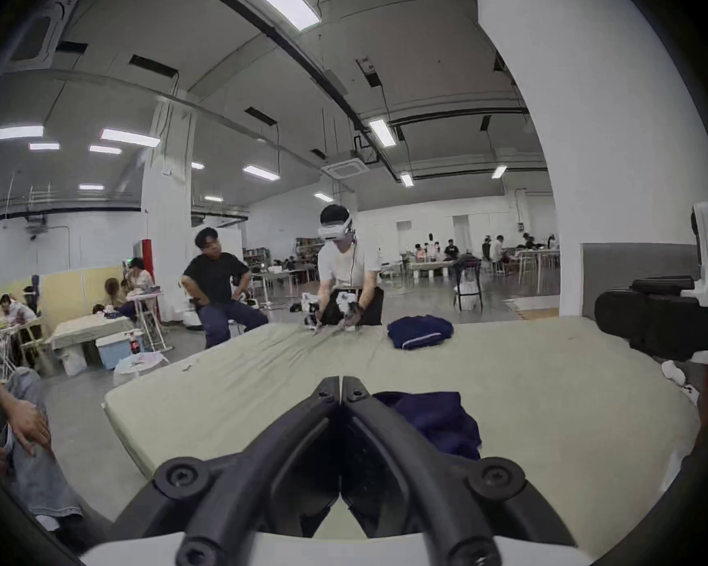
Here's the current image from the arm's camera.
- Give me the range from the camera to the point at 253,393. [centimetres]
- 62.6 centimetres.
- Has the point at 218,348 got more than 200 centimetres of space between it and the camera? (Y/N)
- N.
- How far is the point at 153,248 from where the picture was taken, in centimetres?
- 318.3 centimetres.
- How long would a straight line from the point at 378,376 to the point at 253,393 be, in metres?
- 0.400 metres.
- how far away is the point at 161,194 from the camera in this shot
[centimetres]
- 317.6 centimetres.
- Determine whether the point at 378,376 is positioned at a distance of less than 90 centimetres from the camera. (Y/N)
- Y.
